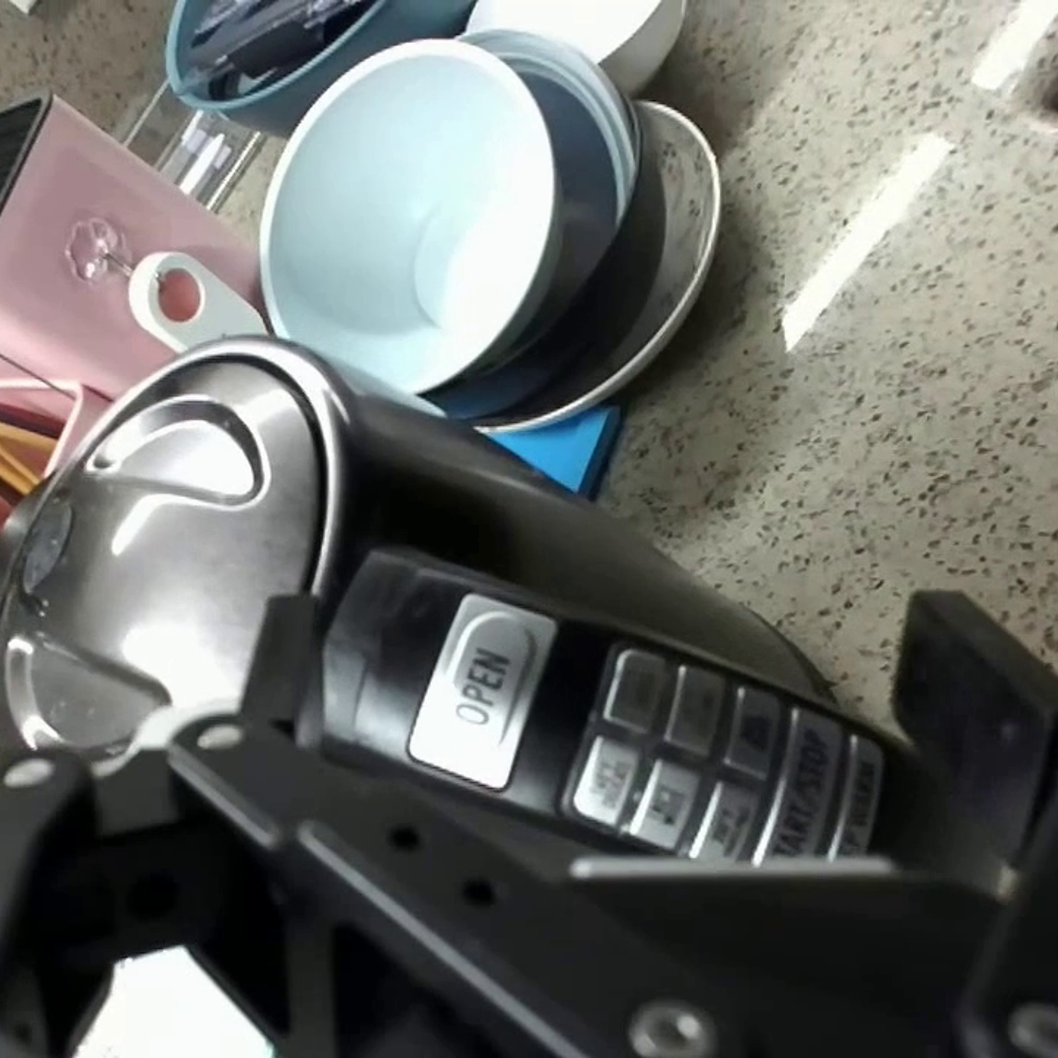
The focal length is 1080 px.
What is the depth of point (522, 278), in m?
0.412
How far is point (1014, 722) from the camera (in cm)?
13.2
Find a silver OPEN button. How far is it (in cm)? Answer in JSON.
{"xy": [482, 691], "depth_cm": 17.7}
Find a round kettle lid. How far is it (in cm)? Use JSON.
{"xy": [174, 516], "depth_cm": 22.0}
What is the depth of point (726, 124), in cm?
50.5
